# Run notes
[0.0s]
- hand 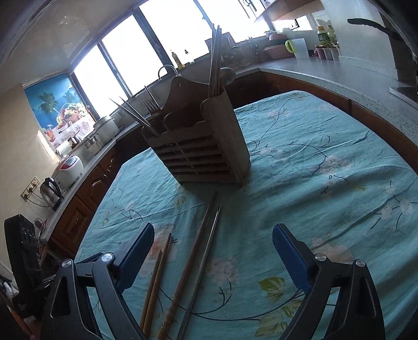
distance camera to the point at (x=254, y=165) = 27 cm
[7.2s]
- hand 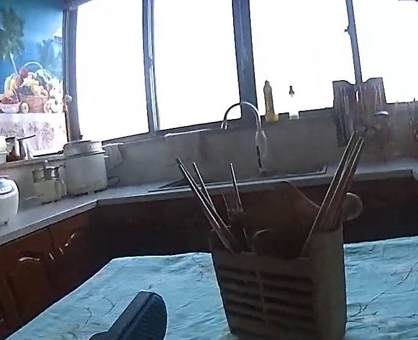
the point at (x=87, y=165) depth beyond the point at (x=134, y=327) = 195 cm
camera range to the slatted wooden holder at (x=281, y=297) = 37 cm
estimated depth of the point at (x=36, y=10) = 220 cm
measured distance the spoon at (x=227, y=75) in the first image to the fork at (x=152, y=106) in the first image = 16 cm
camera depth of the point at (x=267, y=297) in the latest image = 39 cm
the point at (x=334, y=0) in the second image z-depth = 196 cm
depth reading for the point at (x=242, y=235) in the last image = 47 cm
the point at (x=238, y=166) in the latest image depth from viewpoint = 201 cm
